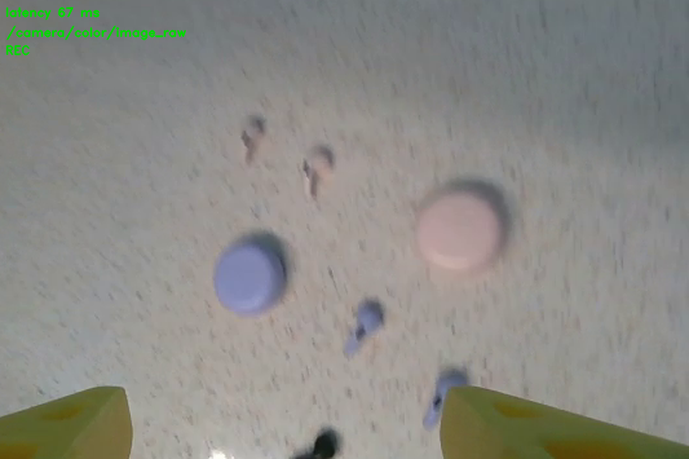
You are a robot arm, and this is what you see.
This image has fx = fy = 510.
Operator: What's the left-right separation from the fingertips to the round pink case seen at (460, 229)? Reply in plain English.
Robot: To line the gripper up with the round pink case seen at (460, 229), it needs to move 9.9 cm right.
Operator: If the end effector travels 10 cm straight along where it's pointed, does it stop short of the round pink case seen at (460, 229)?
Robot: Yes.
